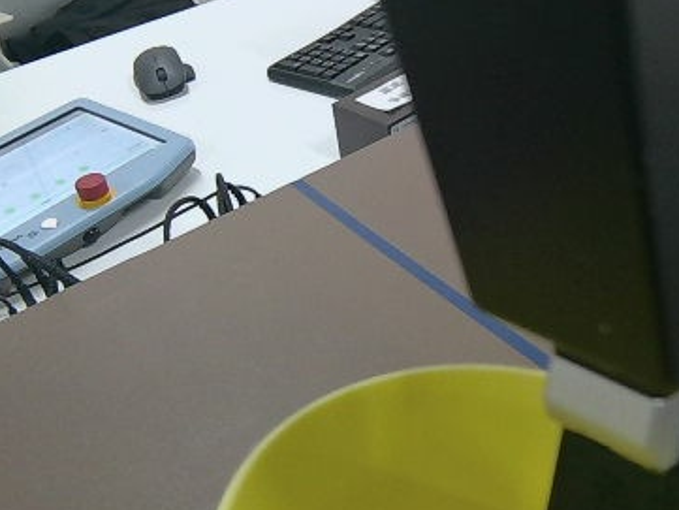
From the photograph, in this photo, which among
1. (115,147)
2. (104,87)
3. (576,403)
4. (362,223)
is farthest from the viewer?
(104,87)

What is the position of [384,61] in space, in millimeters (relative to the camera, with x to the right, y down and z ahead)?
(54, -235, 1048)

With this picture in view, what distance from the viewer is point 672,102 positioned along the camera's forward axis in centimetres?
8.6

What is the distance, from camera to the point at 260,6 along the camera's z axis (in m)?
1.287

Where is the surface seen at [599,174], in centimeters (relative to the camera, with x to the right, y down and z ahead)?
(2.8, -0.9, 9.2)

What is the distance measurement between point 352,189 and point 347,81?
0.374 metres

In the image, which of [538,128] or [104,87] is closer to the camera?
[538,128]

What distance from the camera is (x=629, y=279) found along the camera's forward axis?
0.101 metres

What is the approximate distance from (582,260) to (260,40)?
1134 millimetres

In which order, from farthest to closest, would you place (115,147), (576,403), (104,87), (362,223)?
1. (104,87)
2. (115,147)
3. (362,223)
4. (576,403)

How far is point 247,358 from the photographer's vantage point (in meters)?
0.540

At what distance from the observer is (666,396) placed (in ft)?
0.384

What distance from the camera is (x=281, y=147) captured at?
94.8cm

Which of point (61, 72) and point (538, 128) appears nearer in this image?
point (538, 128)

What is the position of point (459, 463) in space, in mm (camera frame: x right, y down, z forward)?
(20, 34, 145)

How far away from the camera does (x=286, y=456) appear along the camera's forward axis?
0.134 metres

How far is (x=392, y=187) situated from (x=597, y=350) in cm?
55.8

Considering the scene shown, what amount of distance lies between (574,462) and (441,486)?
22 millimetres

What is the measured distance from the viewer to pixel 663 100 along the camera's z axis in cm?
8.5

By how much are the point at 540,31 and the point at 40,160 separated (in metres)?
0.910

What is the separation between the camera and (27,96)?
1131 mm

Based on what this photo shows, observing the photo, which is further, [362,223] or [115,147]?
[115,147]

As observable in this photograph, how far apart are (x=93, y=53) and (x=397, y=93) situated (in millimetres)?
549
